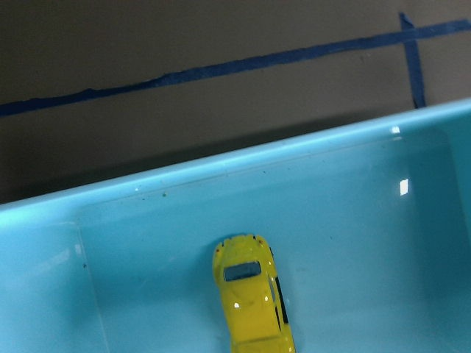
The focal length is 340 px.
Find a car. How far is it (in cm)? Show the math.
Pixel: (244, 270)
Opposite edges: (222, 304), (280, 290)
Apparent span = √((280 - 222)² + (304 - 290)²) = 60 px
Physical span ≈ 4.5 cm
Depth = focal length · physical span / apparent span = 340 · 4.5 / 60 = 25.5 cm
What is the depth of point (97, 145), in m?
0.28
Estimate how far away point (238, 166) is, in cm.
25.7
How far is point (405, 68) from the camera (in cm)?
26.5
